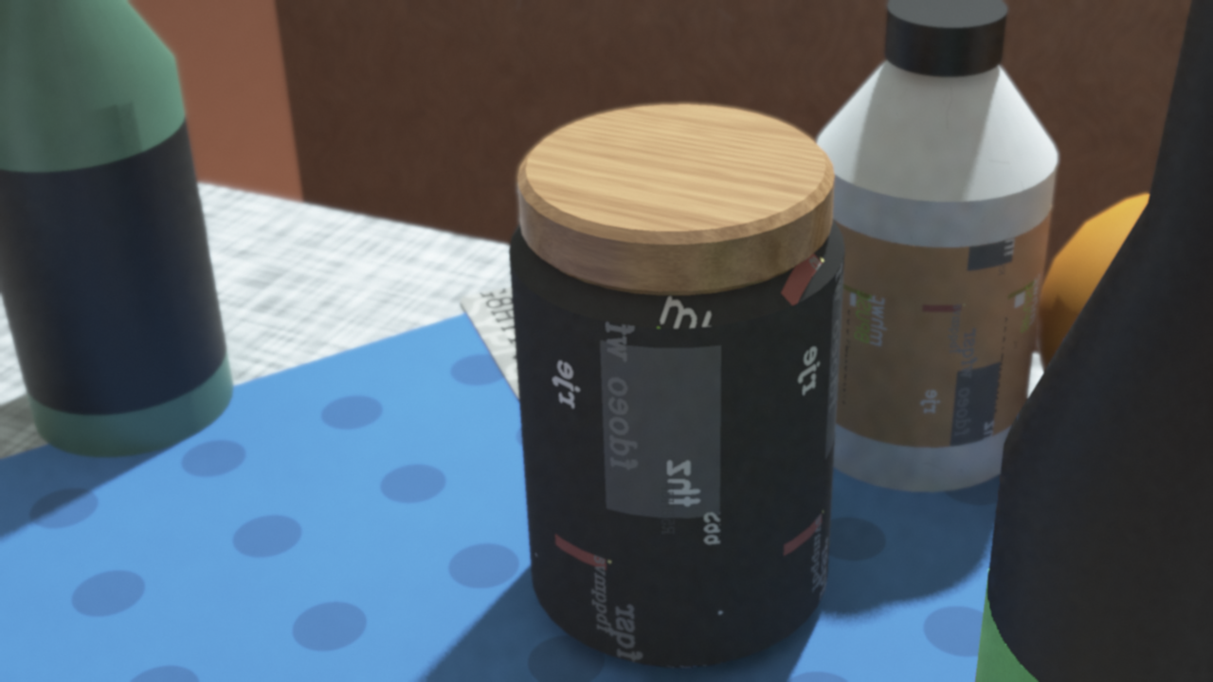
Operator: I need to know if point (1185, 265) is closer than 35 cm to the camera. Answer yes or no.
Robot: Yes
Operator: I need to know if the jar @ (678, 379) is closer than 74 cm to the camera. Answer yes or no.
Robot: Yes
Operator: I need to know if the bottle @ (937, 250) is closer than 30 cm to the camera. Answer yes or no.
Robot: No
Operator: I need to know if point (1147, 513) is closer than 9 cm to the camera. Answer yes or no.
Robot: No
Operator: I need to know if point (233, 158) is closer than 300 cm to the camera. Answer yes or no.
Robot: Yes
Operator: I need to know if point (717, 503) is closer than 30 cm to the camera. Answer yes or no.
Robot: No
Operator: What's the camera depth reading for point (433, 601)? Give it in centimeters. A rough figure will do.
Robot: 41 cm
